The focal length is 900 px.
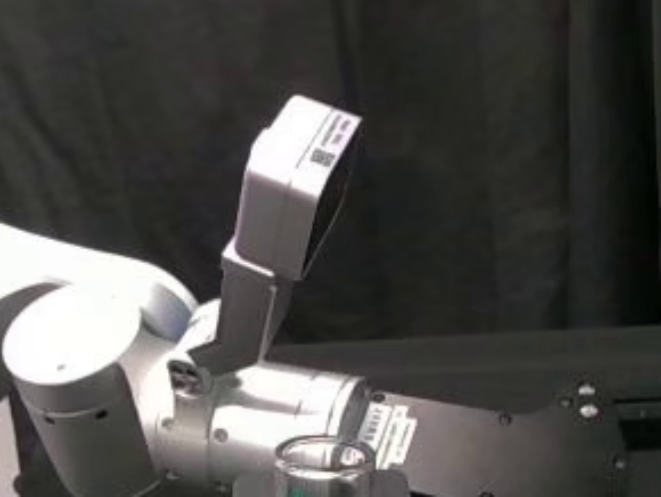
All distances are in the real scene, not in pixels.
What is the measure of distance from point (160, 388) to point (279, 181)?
0.136 meters

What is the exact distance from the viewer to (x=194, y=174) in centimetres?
128.1

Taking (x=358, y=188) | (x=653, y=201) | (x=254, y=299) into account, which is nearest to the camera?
(x=254, y=299)

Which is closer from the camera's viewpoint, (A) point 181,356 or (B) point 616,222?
(A) point 181,356

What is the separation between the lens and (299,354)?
73.1cm

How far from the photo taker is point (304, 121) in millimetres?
264

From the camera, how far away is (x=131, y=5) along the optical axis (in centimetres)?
121.7

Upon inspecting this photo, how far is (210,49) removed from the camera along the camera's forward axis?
121.0cm

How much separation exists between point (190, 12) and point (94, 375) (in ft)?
3.060

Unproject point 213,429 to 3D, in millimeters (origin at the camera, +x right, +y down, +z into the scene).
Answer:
(-46, 69, 349)

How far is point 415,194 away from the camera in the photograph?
120.9 cm

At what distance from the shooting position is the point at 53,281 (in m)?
0.416

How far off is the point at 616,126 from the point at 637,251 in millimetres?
138

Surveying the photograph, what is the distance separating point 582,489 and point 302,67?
0.938 m

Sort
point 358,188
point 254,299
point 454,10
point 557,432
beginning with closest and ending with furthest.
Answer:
point 254,299 → point 557,432 → point 454,10 → point 358,188

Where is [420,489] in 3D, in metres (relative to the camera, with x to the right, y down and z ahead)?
(0.031, 0.084, 0.325)

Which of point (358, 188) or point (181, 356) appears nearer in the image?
point (181, 356)

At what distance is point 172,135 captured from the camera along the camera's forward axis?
1.270 m

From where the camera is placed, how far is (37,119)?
4.267 ft

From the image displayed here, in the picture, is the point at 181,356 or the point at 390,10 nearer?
the point at 181,356

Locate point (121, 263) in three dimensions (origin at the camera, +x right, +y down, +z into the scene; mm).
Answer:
(-98, 7, 418)

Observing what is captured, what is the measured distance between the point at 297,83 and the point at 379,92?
4.43 inches

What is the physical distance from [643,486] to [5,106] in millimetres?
1065
